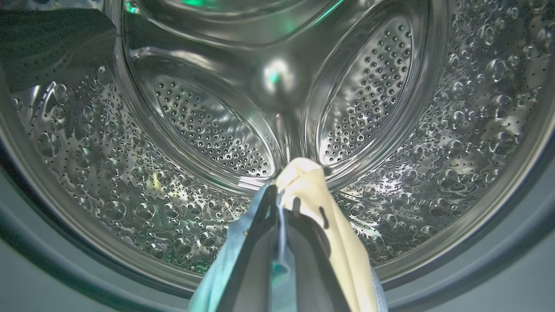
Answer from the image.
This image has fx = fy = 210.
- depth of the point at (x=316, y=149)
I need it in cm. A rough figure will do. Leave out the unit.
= 39
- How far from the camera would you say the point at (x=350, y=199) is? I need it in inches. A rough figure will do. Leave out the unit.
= 14
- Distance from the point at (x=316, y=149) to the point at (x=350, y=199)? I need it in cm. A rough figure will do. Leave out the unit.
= 11
